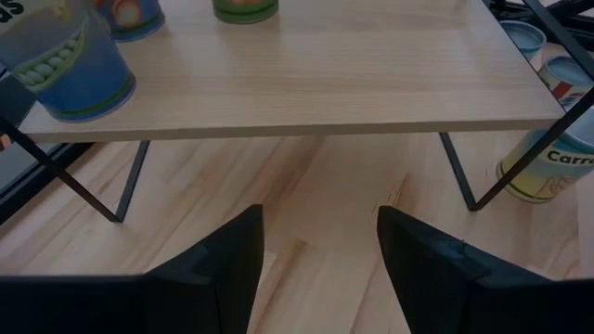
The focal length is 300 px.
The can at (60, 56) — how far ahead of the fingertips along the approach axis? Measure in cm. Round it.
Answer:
10
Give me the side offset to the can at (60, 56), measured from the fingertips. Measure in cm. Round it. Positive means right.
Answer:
-16
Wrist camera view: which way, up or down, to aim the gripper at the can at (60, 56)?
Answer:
up
